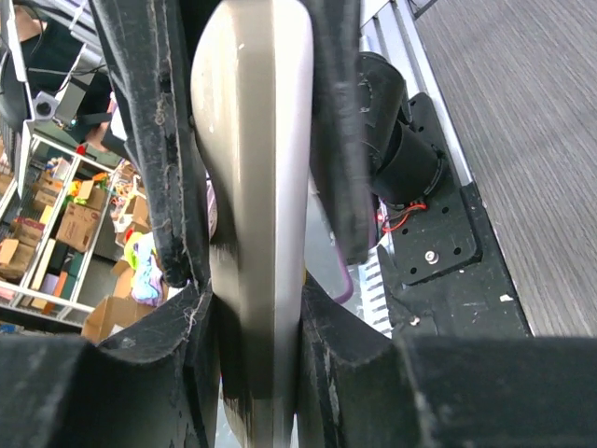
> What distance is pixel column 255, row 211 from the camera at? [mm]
~73mm
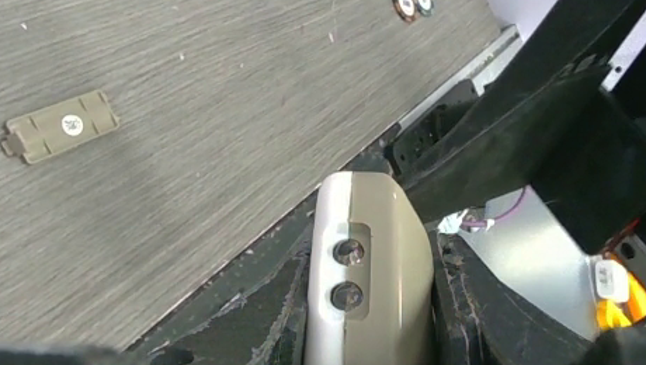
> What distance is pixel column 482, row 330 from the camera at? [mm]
~83mm
